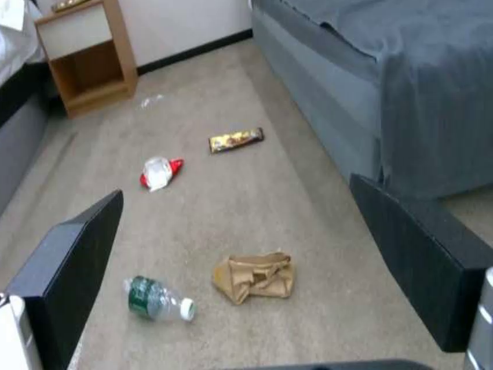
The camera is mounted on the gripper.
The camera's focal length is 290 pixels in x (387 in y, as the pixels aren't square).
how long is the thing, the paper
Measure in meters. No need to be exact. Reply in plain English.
I'd say 0.18 m.
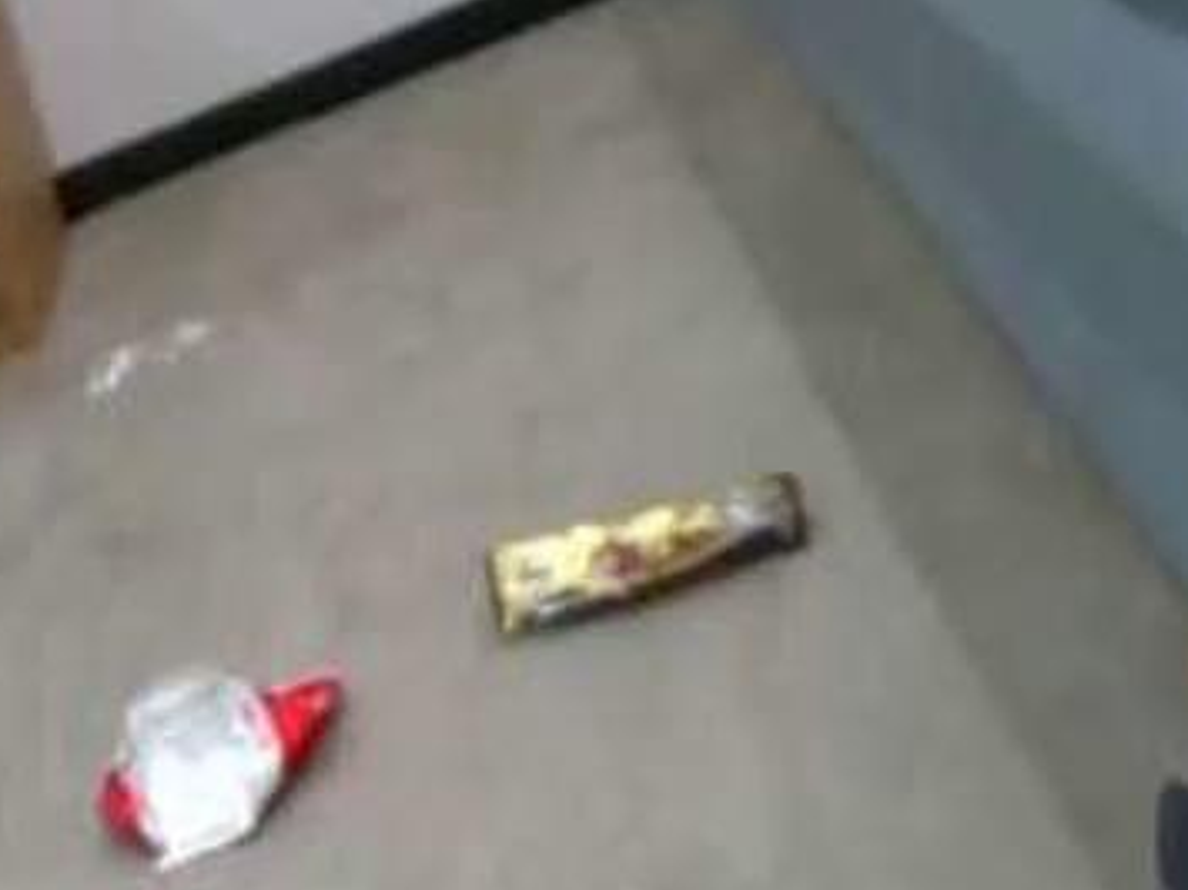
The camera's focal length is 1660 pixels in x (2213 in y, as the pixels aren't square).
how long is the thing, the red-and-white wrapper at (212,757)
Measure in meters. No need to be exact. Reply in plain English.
I'd say 0.12 m.
